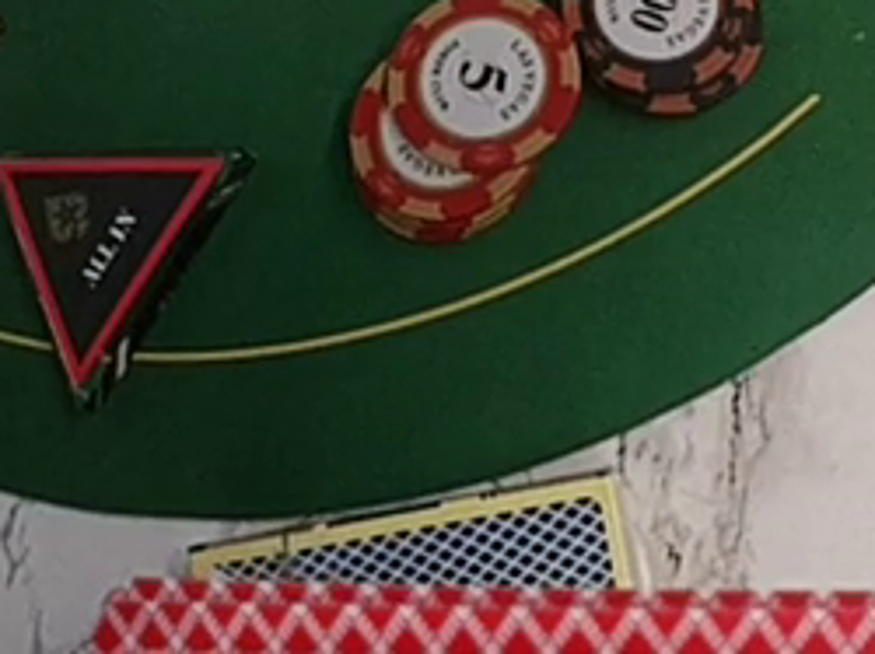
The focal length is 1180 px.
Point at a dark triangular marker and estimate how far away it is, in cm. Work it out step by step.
Location: (113, 229)
Opposite edges: (122, 160), (126, 363)
Apparent size = √((126 − 122)² + (363 − 160)²) = 203 px
Actual size ≈ 4.6 cm
Distance from the camera = focal length × actual size ÷ apparent size = 1180 × 4.6 ÷ 203 = 26.7 cm
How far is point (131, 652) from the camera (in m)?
0.07
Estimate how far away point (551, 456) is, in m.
0.25
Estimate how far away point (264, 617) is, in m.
0.07
